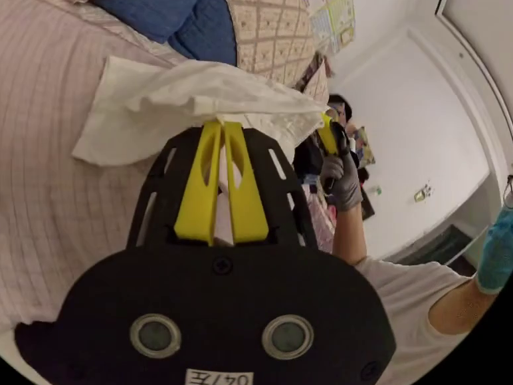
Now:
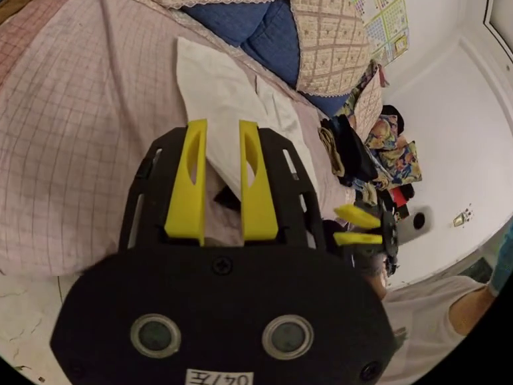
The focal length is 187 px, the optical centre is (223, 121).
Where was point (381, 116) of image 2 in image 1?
[328, 105]
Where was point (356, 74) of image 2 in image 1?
[300, 67]
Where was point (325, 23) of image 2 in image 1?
[265, 14]
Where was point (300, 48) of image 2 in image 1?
[236, 42]
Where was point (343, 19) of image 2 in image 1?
[285, 9]
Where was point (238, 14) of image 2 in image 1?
[159, 5]
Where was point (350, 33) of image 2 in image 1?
[293, 24]
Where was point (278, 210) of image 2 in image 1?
on the gripper
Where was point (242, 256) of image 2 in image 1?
on the gripper
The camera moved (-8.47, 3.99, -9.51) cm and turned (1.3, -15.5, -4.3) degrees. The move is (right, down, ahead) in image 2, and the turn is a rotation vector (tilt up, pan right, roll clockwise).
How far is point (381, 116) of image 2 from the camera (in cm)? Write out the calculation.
Same point in image 1: (328, 105)
Lens distortion: too large to triangulate
Estimated depth ~ 201.2 cm
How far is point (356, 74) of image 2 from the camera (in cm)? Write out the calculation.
Same point in image 1: (300, 67)
Lens distortion: too large to triangulate
Estimated depth ~ 116.2 cm
